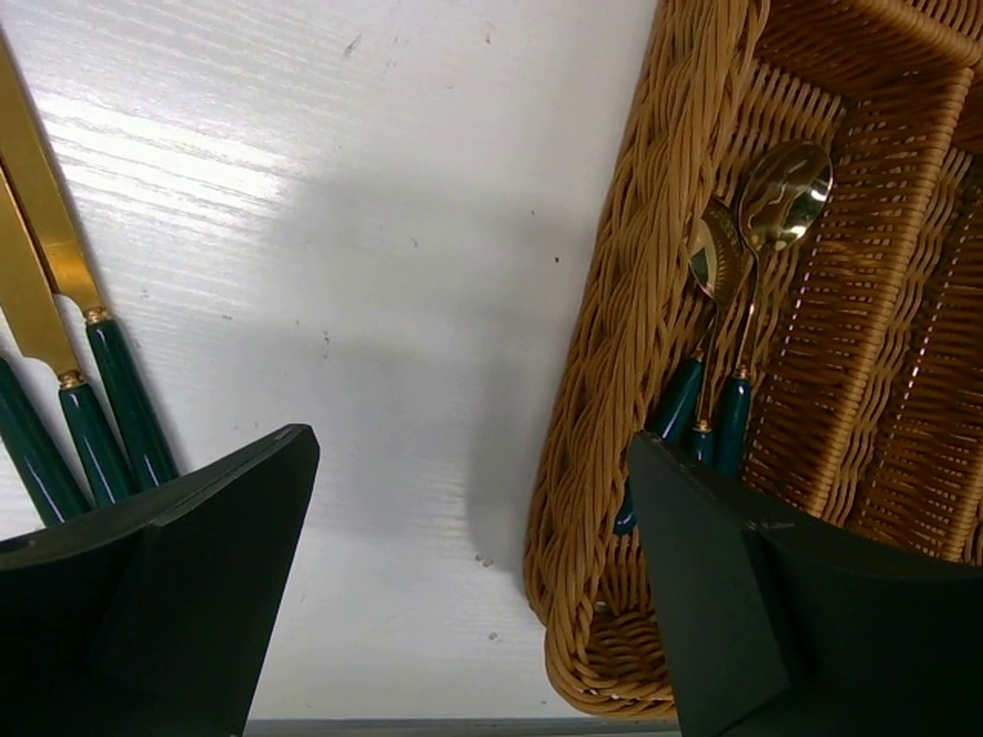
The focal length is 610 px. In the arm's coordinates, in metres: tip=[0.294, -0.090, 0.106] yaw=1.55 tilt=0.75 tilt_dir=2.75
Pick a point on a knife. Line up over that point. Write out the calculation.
Knife: pixel (25, 154)
Spot straight below the gripper: (400, 371)
Error right in the image ≈ -0.117 m
Error up in the image ≈ 0.076 m
Image right, in the arm's axes = (cos(yaw), sin(yaw)) = (cos(1.55), sin(1.55)) = (0.021, 1.000)
Image up, in the arm's axes = (-sin(yaw), cos(yaw)) = (-1.000, 0.021)
Move = error right × image right + error up × image up = -0.117 × (0.021, 1.000) + 0.076 × (-1.000, 0.021) = (-0.078, -0.115) m
New position = tip + move = (0.294, -0.090) + (-0.078, -0.115) = (0.216, -0.205) m
Length of the move = √((-0.078)² + (-0.115)²) = 0.139 m
Lined up to begin with (within 0.02 m)? 0.139 ≥ 0.02, so no
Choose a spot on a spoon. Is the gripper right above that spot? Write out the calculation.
Spoon: pixel (787, 191)
Spot straight below the gripper: (400, 371)
Error right in the image ≈ 0.156 m
Error up in the image ≈ 0.072 m
Image right, in the arm's axes = (cos(yaw), sin(yaw)) = (cos(1.55), sin(1.55)) = (0.021, 1.000)
Image up, in the arm's axes = (-sin(yaw), cos(yaw)) = (-1.000, 0.021)
Move = error right × image right + error up × image up = 0.156 × (0.021, 1.000) + 0.072 × (-1.000, 0.021) = (-0.069, 0.158) m
New position = tip + move = (0.294, -0.090) + (-0.069, 0.158) = (0.225, 0.068) m
Length of the move = √((-0.069)² + 0.158²) = 0.172 m
Lined up (within 0.02 m)? 0.172 ≥ 0.02, so no
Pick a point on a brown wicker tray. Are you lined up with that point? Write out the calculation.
Brown wicker tray: pixel (865, 436)
Spot straight below the gripper: (400, 371)
Error right in the image ≈ 0.238 m
Error up in the image ≈ -0.045 m
Image right, in the arm's axes = (cos(yaw), sin(yaw)) = (cos(1.55), sin(1.55)) = (0.021, 1.000)
Image up, in the arm's axes = (-sin(yaw), cos(yaw)) = (-1.000, 0.021)
Move = error right × image right + error up × image up = 0.238 × (0.021, 1.000) + (-0.045) × (-1.000, 0.021) = (0.050, 0.237) m
New position = tip + move = (0.294, -0.090) + (0.050, 0.237) = (0.344, 0.147) m
Length of the move = √(0.050² + 0.237²) = 0.242 m
Lined up (within 0.02 m)? 0.242 ≥ 0.02, so no
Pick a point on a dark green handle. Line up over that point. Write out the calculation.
Dark green handle: pixel (148, 452)
Spot straight below the gripper: (400, 371)
Error right in the image ≈ -0.091 m
Error up in the image ≈ -0.022 m
Image right, in the arm's axes = (cos(yaw), sin(yaw)) = (cos(1.55), sin(1.55)) = (0.021, 1.000)
Image up, in the arm's axes = (-sin(yaw), cos(yaw)) = (-1.000, 0.021)
Move = error right × image right + error up × image up = -0.091 × (0.021, 1.000) + (-0.022) × (-1.000, 0.021) = (0.020, -0.091) m
New position = tip + move = (0.294, -0.090) + (0.020, -0.091) = (0.314, -0.181) m
Length of the move = √(0.020² + (-0.091)²) = 0.093 m
Lined up to begin with (within 0.02 m)? 0.093 ≥ 0.02, so no
